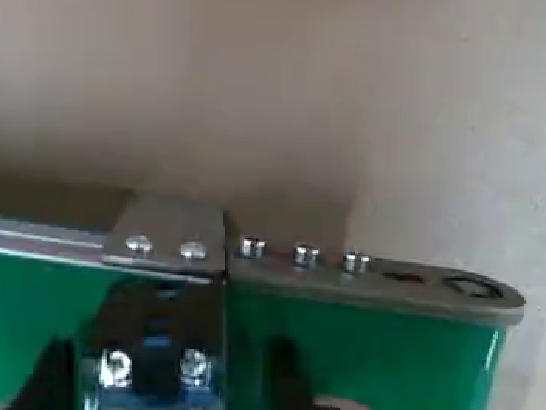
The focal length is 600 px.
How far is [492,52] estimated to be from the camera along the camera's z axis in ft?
0.71

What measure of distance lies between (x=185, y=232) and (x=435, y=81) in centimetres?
10.6

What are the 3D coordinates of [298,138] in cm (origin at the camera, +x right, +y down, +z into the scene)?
(0.9, -2.4, 22.0)

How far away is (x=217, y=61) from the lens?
8.26 inches

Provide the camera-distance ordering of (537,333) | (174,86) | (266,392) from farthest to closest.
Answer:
(537,333), (174,86), (266,392)

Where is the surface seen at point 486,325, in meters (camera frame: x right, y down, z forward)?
(0.056, 0.031, 0.169)

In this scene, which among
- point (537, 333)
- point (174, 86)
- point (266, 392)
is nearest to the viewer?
point (266, 392)

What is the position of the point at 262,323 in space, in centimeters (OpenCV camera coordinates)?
(-0.3, 3.1, 16.3)

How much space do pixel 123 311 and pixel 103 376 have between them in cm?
1.7

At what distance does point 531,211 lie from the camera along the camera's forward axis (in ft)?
0.77

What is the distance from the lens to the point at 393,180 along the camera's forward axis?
227 millimetres

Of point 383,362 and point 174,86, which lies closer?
point 383,362

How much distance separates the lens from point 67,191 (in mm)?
218

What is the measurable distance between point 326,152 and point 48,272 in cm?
11.0

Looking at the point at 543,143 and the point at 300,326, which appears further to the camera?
the point at 543,143

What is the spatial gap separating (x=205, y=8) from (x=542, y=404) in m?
0.20

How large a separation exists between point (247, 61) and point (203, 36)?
18mm

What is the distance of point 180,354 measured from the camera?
130mm

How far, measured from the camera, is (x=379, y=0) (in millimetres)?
209

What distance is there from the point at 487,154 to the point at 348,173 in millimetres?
51

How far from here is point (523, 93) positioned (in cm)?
22.2

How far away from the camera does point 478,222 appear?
0.23 m

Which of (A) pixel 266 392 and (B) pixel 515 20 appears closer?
(A) pixel 266 392
